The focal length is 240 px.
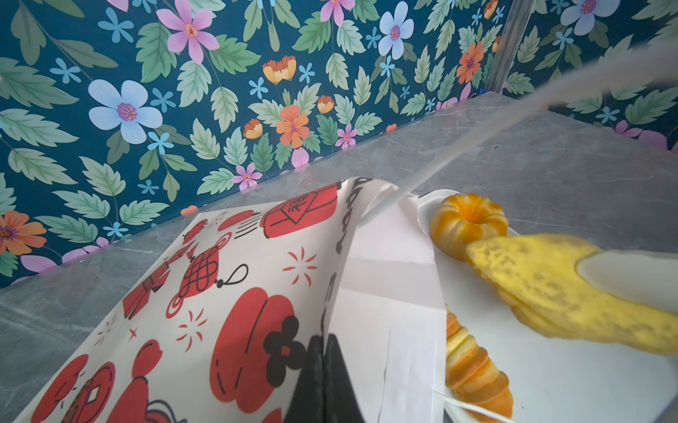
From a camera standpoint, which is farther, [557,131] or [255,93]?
[557,131]

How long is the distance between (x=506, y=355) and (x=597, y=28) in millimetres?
654

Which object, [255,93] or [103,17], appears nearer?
[103,17]

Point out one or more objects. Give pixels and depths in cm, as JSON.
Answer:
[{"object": "paper bag", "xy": [219, 293], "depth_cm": 14.6}]

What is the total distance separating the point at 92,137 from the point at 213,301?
38.7cm

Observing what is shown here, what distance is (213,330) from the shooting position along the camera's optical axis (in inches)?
5.27

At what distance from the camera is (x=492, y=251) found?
20.9 centimetres

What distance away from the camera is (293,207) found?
0.541 ft

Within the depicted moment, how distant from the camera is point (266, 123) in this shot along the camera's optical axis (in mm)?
461

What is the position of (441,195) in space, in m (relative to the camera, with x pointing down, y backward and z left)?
(-0.030, -0.400, -0.197)

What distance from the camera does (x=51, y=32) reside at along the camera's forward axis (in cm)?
28.5

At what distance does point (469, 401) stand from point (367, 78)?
520mm

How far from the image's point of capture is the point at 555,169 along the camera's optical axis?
41.9 cm

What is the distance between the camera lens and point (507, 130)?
514 mm

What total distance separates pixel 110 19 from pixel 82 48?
0.167ft

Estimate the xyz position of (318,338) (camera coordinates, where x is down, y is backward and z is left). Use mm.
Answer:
(43, -88, 3)

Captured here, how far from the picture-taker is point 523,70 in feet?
2.012

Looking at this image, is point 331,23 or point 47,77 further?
point 331,23
